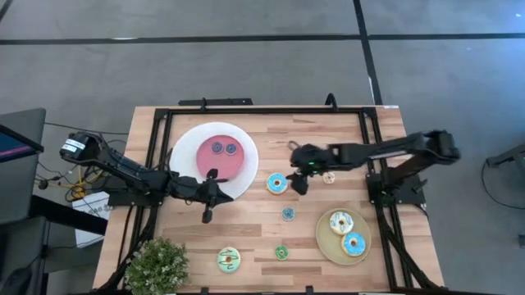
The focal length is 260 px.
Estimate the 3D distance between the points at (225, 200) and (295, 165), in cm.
27.5
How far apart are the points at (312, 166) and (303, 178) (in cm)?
6.0
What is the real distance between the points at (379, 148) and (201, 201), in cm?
57.7
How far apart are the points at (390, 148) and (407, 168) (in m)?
0.168
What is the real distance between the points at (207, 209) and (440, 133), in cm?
71.1
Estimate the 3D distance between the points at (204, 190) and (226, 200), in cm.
10.6
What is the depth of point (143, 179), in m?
0.784
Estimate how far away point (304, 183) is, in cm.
86.6
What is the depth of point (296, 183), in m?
0.850
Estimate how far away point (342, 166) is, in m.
0.758
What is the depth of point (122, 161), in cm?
73.6
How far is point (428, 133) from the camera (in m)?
0.683
